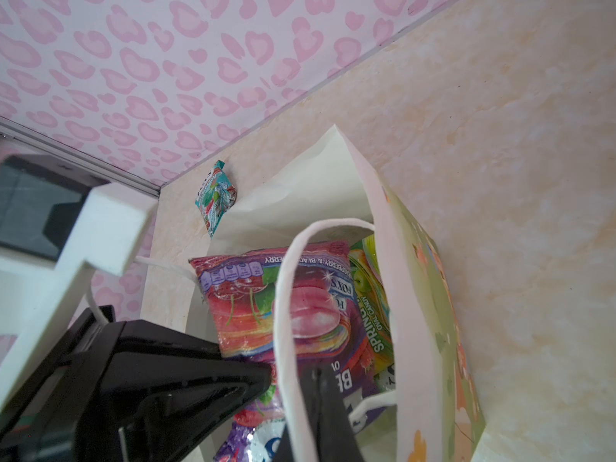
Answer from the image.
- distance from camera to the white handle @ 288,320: 9.2cm
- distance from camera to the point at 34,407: 9.7cm
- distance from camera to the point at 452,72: 41.0cm
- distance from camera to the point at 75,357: 12.1cm
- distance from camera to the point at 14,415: 9.5cm
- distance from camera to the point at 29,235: 9.3cm
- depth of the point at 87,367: 11.5cm
